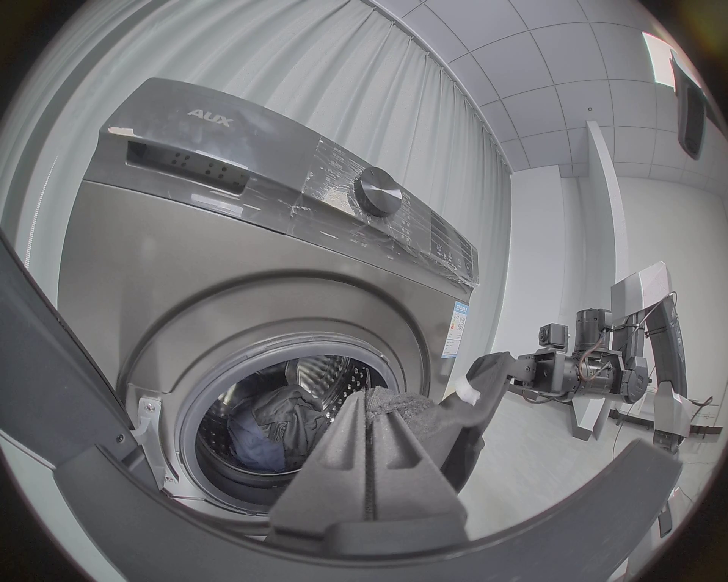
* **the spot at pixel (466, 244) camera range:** 35.1 cm.
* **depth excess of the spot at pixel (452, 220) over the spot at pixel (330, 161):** 109.3 cm.
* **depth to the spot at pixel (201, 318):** 14.1 cm.
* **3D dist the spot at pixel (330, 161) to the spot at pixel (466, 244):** 29.2 cm.
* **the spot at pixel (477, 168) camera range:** 150.6 cm.
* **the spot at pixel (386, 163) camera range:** 90.1 cm.
